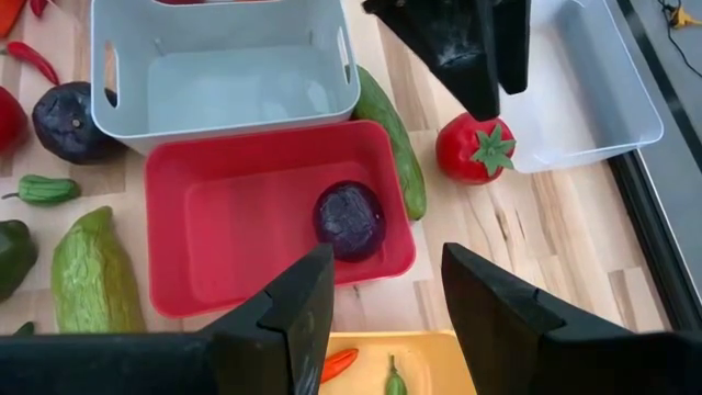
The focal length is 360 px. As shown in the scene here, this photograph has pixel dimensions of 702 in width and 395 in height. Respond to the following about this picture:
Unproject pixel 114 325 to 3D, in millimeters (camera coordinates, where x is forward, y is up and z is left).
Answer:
(249, -89, 171)

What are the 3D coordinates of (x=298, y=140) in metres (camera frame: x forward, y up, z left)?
(0.293, 0.048, 0.047)

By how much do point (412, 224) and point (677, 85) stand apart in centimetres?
191.4

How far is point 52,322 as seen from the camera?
0.908ft

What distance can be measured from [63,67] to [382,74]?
0.313 meters

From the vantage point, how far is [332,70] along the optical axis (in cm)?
35.2

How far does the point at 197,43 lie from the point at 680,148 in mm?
1871

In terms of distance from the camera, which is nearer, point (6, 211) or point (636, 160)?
point (6, 211)

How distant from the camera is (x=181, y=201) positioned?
0.310m

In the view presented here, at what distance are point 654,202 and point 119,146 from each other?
20.22 inches

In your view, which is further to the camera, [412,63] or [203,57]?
[412,63]

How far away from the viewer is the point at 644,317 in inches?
13.53

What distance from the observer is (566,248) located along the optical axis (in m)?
0.354

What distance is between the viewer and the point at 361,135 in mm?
304

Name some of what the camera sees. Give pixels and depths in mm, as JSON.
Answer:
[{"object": "tomato", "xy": [472, 145], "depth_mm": 304}]

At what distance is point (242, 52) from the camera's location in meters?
0.366

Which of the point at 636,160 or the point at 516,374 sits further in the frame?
the point at 636,160

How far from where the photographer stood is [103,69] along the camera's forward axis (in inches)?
10.55
